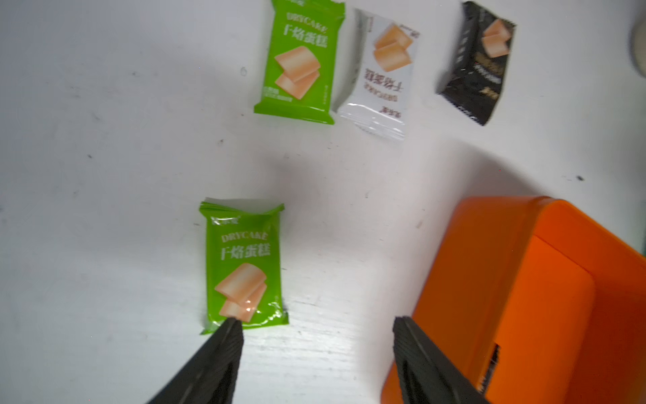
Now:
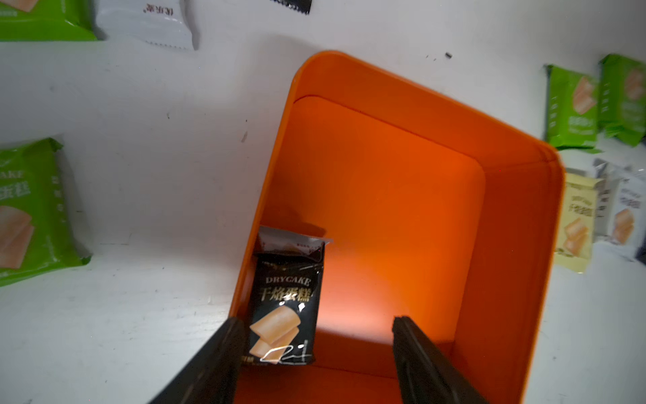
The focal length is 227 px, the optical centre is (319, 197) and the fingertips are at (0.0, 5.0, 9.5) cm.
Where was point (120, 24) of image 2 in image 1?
[354, 116]
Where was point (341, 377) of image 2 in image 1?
out of view
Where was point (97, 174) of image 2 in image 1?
[303, 239]
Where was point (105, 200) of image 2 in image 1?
[305, 263]
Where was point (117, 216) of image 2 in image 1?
[312, 279]
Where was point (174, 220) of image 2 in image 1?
[354, 289]
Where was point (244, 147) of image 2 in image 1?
[417, 233]
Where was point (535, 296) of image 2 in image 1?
out of view
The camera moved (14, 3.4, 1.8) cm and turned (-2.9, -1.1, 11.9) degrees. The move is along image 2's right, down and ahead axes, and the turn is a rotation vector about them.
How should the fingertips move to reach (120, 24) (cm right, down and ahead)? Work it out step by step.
Same point in image 1: (354, 116)
Lens distortion: small
Corrected for the turn = (354, 116) rotated by (2.9, 1.1, -11.9) degrees = (340, 97)
Disparity in x = 340 - 120 = 220 px
Pixels from centre = 340 - 319 = 21 px
Depth = (focal length × move right - pixels from centre × move ahead) / disparity = (227 × 14 - 21 × 1.8) / 220 = (3178 - 37.8) / 220 = 3140.2 / 220 = 14.3 cm
Right of the camera ≈ -12.6 cm
Down from the camera ≈ -10.3 cm
From the fingertips = (right, down, depth) - fingertips = (-12.6, -10.3, 14.3) - (0.0, 5.0, 9.5) = (-12.6, -15.3, 4.8) cm
Would closing now pinch that exact spot? no
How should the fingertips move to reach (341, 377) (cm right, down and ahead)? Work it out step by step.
Same point in image 1: out of view, so can't triangulate
Estimated depth ≈ 16.8 cm
Right of the camera ≈ 1.6 cm
Down from the camera ≈ 12.5 cm
From the fingertips = (right, down, depth) - fingertips = (1.6, 12.5, 16.8) - (0.0, 5.0, 9.5) = (1.6, 7.5, 7.3) cm
Would closing now pinch that exact spot? no
